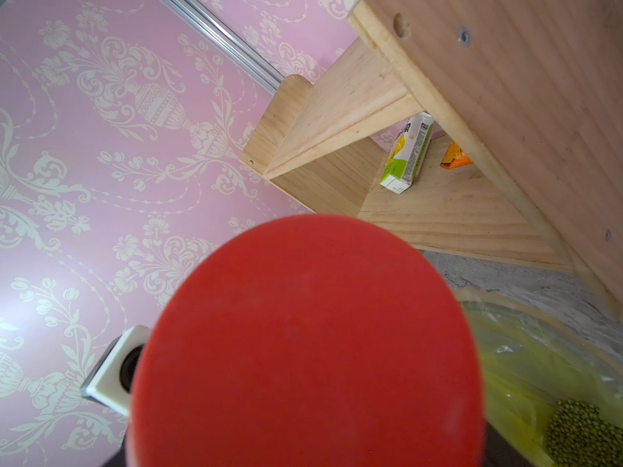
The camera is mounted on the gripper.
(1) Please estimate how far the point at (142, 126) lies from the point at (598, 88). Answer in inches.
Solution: approx. 27.1 inches
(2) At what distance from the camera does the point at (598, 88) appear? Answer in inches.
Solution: approx. 8.0 inches
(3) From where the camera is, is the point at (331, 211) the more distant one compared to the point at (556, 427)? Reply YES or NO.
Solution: YES
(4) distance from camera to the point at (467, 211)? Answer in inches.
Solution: approx. 13.6 inches
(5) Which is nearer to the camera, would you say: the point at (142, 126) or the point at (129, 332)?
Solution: the point at (129, 332)
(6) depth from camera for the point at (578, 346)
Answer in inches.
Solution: approx. 6.4 inches
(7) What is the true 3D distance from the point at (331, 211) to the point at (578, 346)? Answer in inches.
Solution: approx. 16.6 inches
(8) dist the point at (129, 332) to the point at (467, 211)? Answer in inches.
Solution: approx. 14.7 inches
